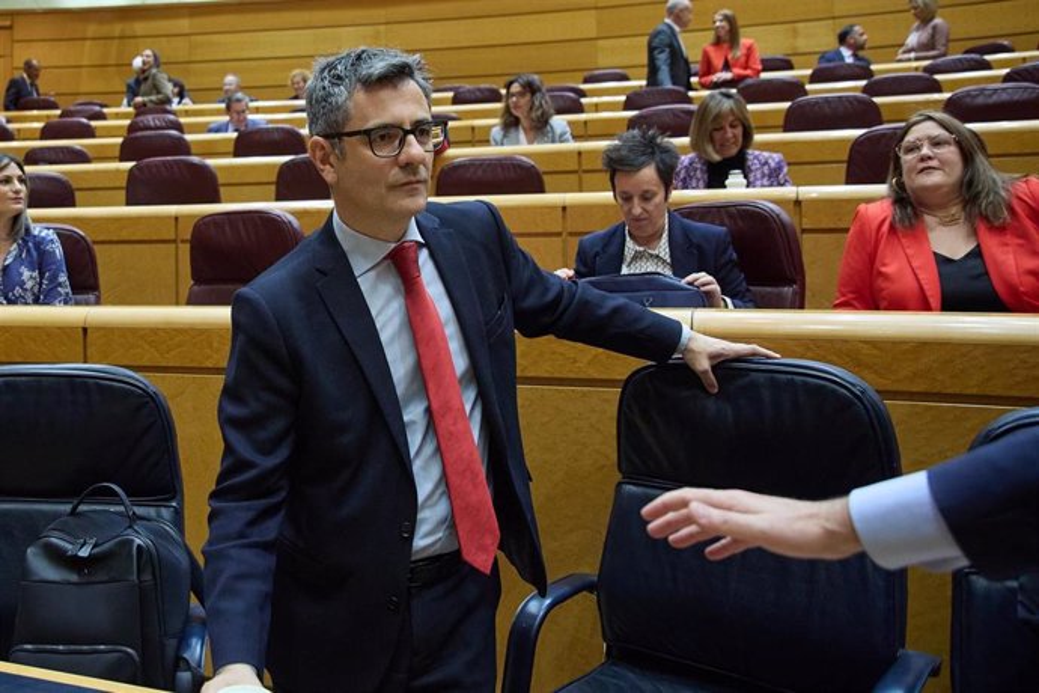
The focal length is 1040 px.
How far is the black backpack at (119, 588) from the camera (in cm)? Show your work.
Edges: (106, 483), (107, 680)
True size ≈ 21.9 cm
Size in the image = √((107 - 106)² + (680 - 483)²) = 197 px
Distance = focal length × true size / size in the image = 1040 × 21.9 / 197 = 115.6 cm
